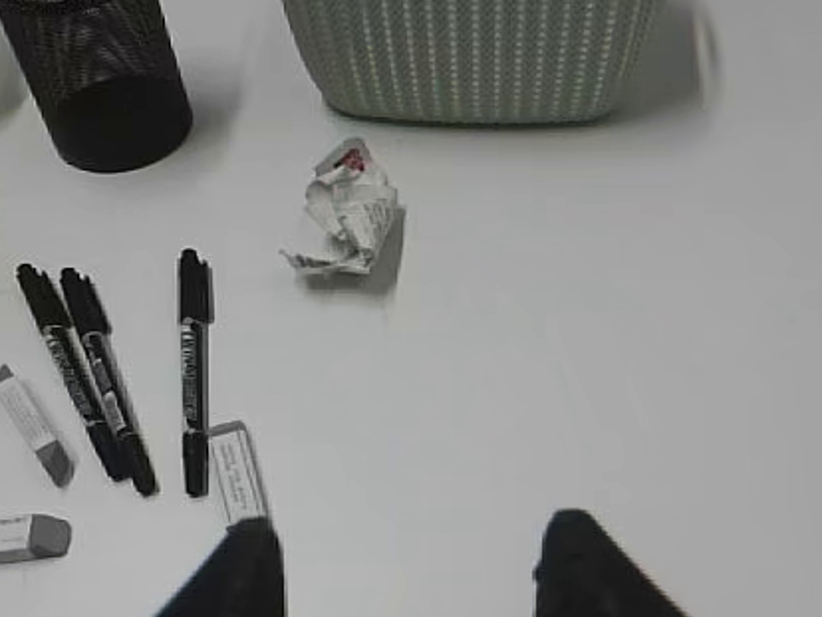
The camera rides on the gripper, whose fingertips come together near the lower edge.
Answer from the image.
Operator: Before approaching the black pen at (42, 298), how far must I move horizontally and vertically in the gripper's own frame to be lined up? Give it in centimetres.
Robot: 16 to the left; 7 down
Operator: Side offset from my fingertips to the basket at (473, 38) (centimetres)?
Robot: 4 to the right
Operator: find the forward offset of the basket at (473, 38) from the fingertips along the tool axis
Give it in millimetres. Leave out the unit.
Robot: 401
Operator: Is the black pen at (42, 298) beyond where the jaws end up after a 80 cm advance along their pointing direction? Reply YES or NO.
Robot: NO.
